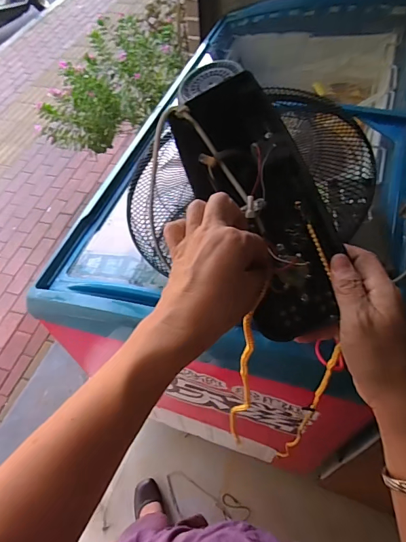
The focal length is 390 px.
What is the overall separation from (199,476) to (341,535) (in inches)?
17.92

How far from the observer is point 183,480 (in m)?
1.211

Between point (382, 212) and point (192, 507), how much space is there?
1.038 meters

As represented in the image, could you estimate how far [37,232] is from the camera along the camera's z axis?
2.181 meters

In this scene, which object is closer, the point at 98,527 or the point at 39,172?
the point at 98,527

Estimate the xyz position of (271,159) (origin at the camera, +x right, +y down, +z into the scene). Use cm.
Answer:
(6.2, -10.1, 35.2)

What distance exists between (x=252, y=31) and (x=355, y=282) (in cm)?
122.6

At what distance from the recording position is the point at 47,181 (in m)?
2.439

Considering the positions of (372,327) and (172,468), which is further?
(172,468)

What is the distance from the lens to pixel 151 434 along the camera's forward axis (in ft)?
4.132

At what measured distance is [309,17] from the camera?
3.778 ft

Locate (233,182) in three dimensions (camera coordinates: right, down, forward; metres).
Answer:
(0.030, -0.087, 0.380)

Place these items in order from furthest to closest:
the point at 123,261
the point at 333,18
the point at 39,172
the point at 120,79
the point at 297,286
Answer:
the point at 39,172, the point at 120,79, the point at 333,18, the point at 123,261, the point at 297,286

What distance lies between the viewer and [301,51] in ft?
3.990

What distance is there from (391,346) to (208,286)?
0.452ft

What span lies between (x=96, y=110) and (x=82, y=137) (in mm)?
138

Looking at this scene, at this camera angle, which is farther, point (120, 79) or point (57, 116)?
point (120, 79)

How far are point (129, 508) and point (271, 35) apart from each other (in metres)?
1.534

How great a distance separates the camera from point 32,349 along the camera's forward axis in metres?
1.739

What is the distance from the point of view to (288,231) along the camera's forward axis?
1.202 feet

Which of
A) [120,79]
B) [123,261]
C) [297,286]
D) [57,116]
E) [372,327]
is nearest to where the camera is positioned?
[372,327]

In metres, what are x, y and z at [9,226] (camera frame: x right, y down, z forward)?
(-1.118, -0.257, 2.222)

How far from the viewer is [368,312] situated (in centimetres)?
28.2
